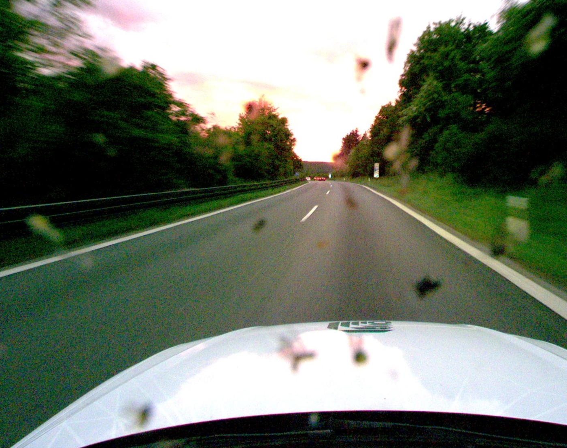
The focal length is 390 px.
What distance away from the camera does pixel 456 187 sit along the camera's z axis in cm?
1850

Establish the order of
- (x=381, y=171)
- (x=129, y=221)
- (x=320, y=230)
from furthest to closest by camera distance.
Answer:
(x=381, y=171) > (x=129, y=221) > (x=320, y=230)

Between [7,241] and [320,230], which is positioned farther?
[320,230]

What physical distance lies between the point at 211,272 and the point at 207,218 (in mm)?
8706

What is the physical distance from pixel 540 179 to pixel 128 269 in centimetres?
1265

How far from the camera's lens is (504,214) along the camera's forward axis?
9008 millimetres

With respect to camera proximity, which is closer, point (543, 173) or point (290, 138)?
point (543, 173)

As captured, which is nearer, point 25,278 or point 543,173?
point 25,278

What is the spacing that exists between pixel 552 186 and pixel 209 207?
1352cm

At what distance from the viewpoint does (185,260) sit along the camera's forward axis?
7.76 m

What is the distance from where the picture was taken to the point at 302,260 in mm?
7150

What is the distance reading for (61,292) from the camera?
6040 millimetres

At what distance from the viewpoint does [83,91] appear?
18643 mm

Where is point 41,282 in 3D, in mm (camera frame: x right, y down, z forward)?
(-3465, 791, 6662)

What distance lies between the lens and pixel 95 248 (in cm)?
956

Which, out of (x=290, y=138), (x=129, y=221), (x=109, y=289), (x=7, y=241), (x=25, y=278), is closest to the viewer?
(x=109, y=289)

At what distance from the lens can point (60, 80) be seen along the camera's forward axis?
18792 mm

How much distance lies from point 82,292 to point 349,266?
374 cm

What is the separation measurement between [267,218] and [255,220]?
2.31 ft

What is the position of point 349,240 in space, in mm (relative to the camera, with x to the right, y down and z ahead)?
(1502, 376, 8866)

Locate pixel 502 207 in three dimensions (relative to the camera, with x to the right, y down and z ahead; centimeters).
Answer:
(593, -38, 985)

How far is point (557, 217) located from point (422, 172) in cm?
2680

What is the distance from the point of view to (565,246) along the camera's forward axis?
5500 mm
